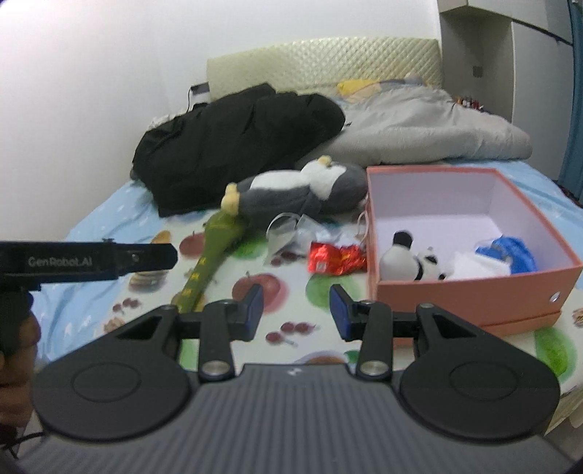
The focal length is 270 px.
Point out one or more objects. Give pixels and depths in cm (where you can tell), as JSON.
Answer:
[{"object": "red foil packet", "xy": [335, 259], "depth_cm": 46.5}, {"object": "long green soft toy", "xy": [214, 240], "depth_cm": 52.4}, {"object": "small panda plush", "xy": [411, 262], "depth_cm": 35.8}, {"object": "black coat", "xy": [236, 138], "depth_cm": 72.5}, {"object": "grey quilt", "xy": [430, 127]}, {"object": "clear plastic bag", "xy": [287, 229]}]

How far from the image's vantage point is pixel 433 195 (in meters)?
0.54

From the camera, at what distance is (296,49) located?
5.578 feet

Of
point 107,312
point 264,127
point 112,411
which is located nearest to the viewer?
point 112,411

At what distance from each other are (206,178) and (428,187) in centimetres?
55.4

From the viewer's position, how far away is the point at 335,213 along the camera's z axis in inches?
23.45

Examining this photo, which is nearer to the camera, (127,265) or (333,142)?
(127,265)

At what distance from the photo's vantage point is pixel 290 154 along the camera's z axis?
0.70 meters

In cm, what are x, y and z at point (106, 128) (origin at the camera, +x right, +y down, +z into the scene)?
(-123.6, -63.2, 136.0)

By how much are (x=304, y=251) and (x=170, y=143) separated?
534 millimetres

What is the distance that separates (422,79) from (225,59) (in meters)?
1.46

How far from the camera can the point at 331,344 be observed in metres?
0.34

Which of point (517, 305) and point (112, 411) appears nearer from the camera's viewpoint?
point (112, 411)

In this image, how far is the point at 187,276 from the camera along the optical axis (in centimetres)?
49.9

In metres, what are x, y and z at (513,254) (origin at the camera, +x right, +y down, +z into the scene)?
(0.348, 0.045, 0.327)

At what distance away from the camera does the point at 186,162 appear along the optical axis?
27.56 inches

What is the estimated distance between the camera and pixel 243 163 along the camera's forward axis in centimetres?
69.6

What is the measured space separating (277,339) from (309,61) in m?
1.95
